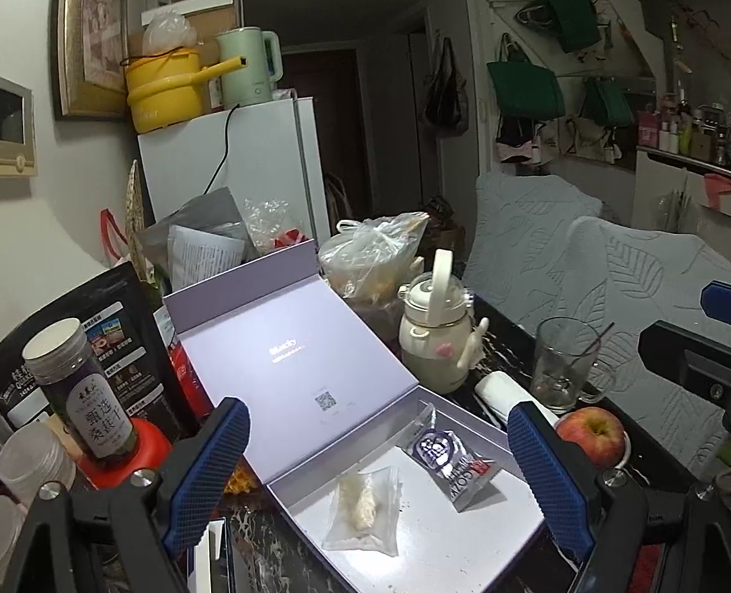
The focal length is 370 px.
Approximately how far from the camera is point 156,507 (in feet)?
0.201

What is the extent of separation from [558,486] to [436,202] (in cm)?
267.8

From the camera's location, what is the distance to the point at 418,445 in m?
0.383

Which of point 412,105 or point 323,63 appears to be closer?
point 412,105

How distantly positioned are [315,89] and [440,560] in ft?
12.806

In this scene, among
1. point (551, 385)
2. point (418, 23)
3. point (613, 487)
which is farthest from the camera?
point (418, 23)

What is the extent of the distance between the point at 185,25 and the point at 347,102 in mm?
3125

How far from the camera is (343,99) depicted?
134.86 inches

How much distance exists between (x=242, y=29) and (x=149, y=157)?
437 millimetres

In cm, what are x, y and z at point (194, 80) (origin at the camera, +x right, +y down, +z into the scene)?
(-44.8, -56.2, 74.9)

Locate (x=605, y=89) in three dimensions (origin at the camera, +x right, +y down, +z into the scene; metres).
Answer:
(1.523, -1.343, 1.679)

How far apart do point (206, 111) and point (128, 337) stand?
820 mm

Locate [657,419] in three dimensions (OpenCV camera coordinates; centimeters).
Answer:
(45.1, 18.9, 40.5)

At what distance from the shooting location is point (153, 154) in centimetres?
81.3

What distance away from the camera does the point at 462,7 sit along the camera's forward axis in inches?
59.57

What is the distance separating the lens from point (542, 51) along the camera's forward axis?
1.656 metres

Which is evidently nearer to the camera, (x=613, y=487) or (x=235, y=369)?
(x=613, y=487)

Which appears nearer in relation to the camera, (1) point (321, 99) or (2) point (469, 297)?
(2) point (469, 297)

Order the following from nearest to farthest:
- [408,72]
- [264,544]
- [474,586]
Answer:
[474,586], [264,544], [408,72]

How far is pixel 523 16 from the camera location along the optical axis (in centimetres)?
151.0

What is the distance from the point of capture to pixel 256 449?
1.121 feet

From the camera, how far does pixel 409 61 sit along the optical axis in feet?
8.813

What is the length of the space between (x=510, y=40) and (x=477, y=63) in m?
0.296
